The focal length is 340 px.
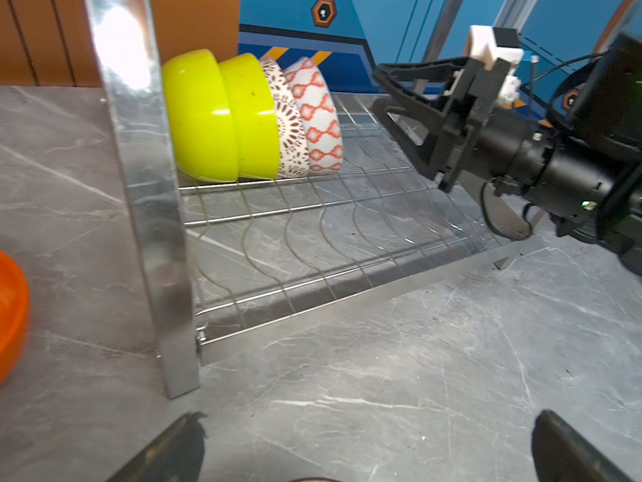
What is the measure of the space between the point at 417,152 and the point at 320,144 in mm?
97

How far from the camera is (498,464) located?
267 millimetres

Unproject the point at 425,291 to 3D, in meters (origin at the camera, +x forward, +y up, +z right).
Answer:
(0.370, -0.053, 0.119)

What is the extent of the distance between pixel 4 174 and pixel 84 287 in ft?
0.471

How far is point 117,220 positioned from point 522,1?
2.738 feet

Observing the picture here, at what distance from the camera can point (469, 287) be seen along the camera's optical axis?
15.22 inches

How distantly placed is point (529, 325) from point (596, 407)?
0.096m

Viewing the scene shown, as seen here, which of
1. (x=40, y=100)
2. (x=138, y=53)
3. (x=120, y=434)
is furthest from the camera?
(x=40, y=100)

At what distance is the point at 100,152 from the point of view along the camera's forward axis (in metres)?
0.396

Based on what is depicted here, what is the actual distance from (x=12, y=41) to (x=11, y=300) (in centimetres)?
34.0

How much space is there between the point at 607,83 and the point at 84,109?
1.686ft

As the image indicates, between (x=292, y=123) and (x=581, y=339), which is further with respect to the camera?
(x=581, y=339)

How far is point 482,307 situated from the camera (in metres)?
0.372

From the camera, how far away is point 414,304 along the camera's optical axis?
0.354 m

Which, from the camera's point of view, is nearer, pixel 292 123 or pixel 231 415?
pixel 231 415

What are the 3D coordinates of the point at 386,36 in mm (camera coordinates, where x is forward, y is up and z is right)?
(629, 361, 127)

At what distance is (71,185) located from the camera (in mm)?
361

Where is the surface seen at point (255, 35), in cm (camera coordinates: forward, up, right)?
(53.1, 29.0, -9.3)

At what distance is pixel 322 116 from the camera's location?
32.9cm

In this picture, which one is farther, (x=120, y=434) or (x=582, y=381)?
(x=582, y=381)

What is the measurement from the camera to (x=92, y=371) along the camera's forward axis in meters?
0.263

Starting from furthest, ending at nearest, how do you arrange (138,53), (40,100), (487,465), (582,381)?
1. (40,100)
2. (582,381)
3. (487,465)
4. (138,53)

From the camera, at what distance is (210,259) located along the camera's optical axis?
339 millimetres
